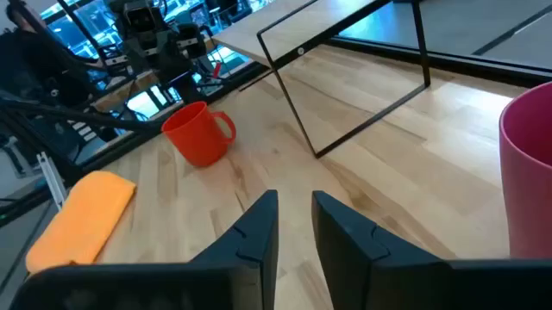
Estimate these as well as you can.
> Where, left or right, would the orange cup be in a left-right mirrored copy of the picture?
Right.
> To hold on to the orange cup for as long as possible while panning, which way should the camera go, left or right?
Left.
